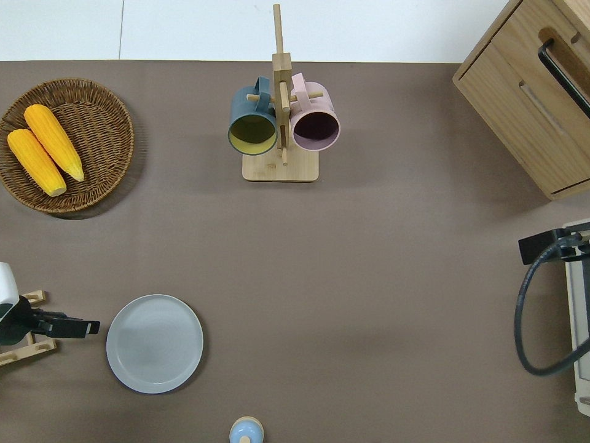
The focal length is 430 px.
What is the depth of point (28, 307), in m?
0.63
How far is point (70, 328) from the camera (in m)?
0.65
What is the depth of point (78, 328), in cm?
66.8
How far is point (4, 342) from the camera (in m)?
0.60
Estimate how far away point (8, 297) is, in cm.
55.2
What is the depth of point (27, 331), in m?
0.62
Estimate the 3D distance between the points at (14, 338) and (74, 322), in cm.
7.7
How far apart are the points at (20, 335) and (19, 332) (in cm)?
0.5
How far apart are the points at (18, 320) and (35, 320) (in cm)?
2.5
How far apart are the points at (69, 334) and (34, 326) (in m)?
0.05
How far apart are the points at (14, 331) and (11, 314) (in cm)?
2.6
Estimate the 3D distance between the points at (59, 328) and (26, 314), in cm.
4.9
